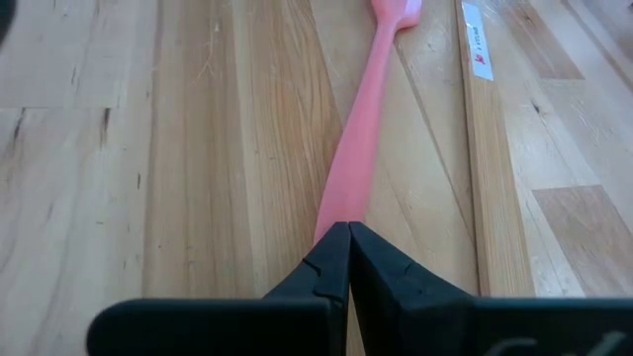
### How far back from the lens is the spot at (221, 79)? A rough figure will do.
Depth: 14 cm.

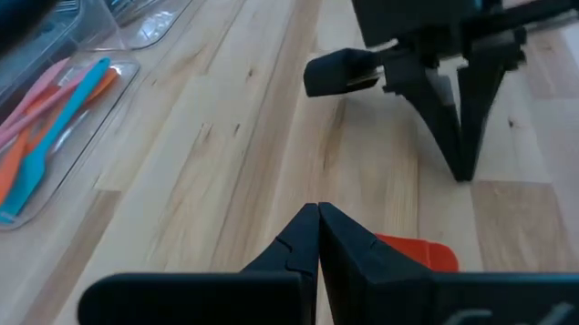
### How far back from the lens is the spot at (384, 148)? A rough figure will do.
Depth: 22 cm.

